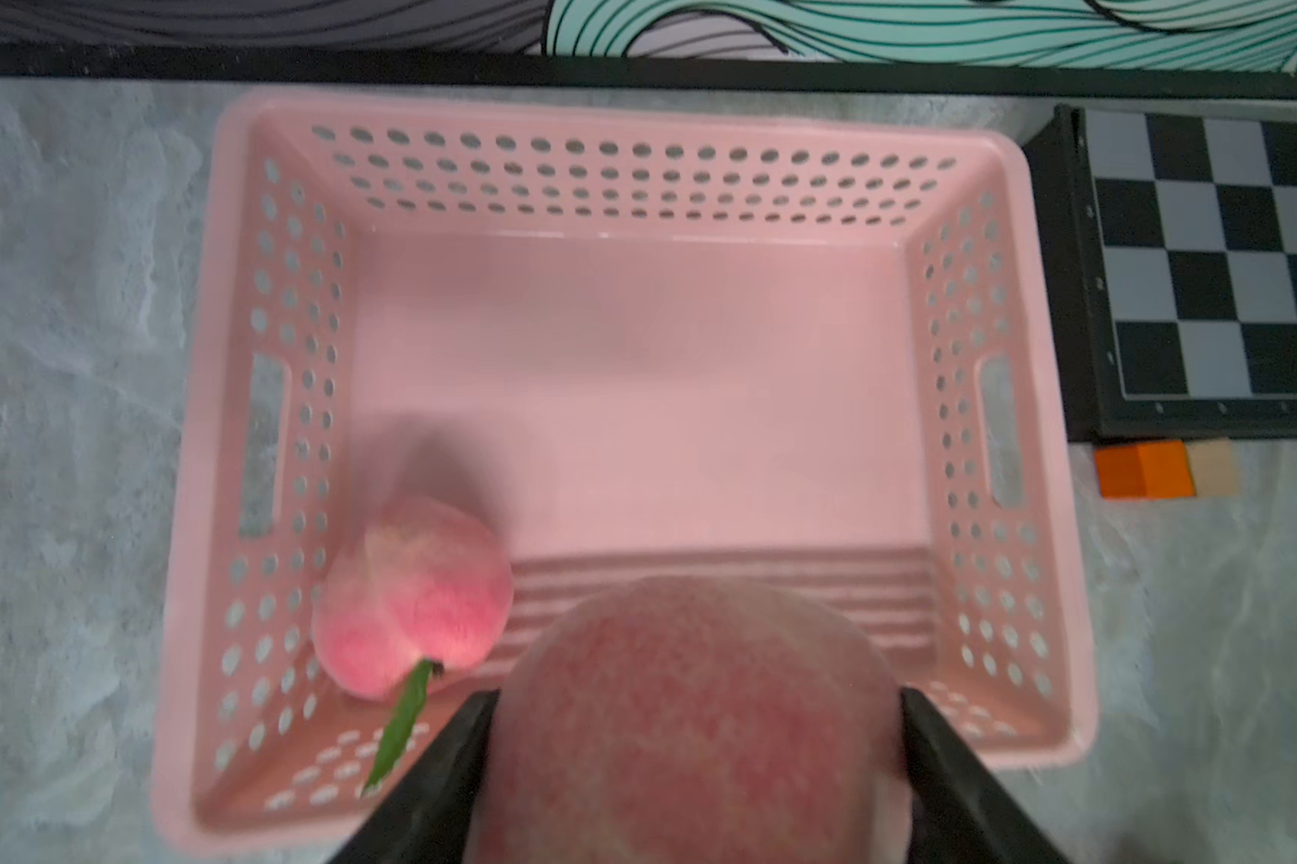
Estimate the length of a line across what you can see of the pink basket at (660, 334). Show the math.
Real size ≈ 34.5 cm
Opposite edges: (179, 478), (1057, 385)
Size in pixels = √((1057 - 179)² + (478 - 385)²) = 883 px
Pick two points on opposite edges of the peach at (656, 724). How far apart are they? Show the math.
Real size ≈ 6.5 cm
Opposite edges: (493, 724), (900, 724)
Size in pixels = 900 - 493 = 407 px
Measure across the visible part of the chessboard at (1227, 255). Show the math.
Real size ≈ 18.2 cm
Opposite edges: (1227, 119), (1227, 434)
Size in pixels = 434 - 119 = 315 px
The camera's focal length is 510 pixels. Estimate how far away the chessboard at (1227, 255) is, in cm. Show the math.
Depth = focal length × real size / size in pixels = 510 × 18.2 / 315 = 29.5 cm
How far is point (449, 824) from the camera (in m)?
0.07
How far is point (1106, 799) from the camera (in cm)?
28.1
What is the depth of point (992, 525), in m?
0.25
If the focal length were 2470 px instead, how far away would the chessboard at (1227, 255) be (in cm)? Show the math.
Depth = focal length × real size / size in pixels = 2470 × 18.2 / 315 = 142.7 cm
